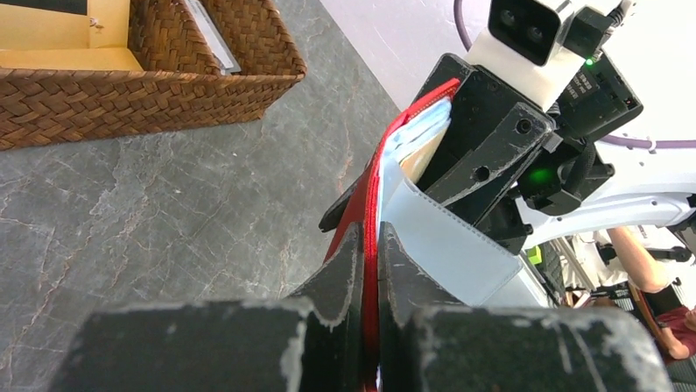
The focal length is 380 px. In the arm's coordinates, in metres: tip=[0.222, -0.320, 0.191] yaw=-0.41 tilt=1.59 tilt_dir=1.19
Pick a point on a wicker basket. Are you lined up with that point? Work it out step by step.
Wicker basket: at (63, 106)
Spot straight below the gripper: (165, 339)
Error right in the image ~ -0.114 m
Error up in the image ~ 0.085 m
Image right, in the arm's axes = (cos(yaw), sin(yaw)) = (cos(-0.41), sin(-0.41)) = (0.917, -0.399)
Image up, in the arm's axes = (-sin(yaw), cos(yaw)) = (0.399, 0.917)
Move = error right * image right + error up * image up = -0.114 * (0.917, -0.399) + 0.085 * (0.399, 0.917) = (-0.071, 0.123) m
New position = tip + move = (0.222, -0.320) + (-0.071, 0.123) = (0.151, -0.197) m
Length of the move = sqrt((-0.071)**2 + 0.123**2) = 0.142 m
Lined up (within 0.02 m)? 0.142 >= 0.02, so no
